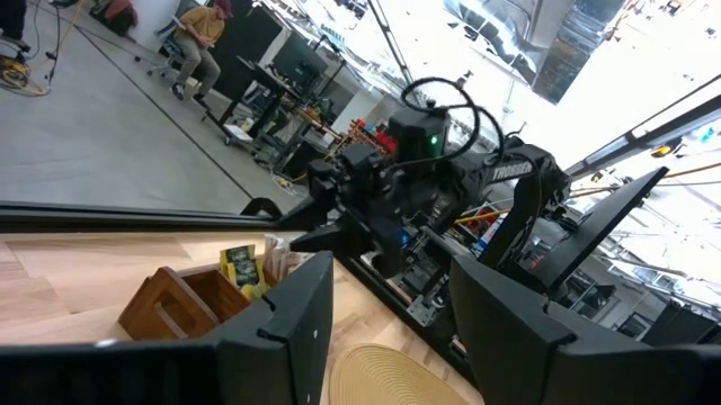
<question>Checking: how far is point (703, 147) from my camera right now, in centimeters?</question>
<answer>312.7 cm.</answer>
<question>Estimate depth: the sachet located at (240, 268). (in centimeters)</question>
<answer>40.3 cm.</answer>
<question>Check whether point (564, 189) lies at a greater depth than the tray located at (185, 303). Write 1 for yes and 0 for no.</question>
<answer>1</answer>
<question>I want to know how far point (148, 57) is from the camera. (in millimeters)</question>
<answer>4286 mm.</answer>
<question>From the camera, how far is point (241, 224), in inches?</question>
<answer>24.7 in.</answer>
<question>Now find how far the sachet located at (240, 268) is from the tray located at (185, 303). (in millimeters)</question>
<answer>99 mm.</answer>
